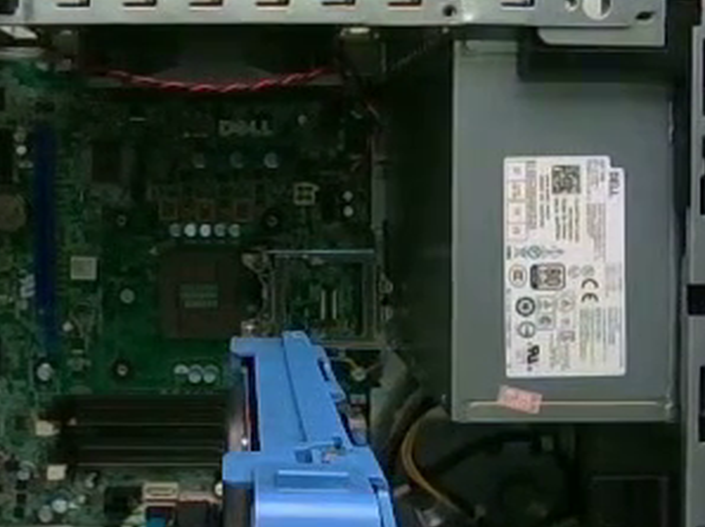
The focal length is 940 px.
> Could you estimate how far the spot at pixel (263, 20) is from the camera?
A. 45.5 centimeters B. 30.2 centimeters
B.
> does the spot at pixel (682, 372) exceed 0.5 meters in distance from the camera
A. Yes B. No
B.
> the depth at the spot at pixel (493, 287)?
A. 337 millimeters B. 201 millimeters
A.
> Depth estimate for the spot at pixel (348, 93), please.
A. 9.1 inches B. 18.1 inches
B.
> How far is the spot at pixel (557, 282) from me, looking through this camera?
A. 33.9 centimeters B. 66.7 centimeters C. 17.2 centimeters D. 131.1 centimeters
A.
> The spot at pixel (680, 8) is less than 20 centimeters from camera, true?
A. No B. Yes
A.
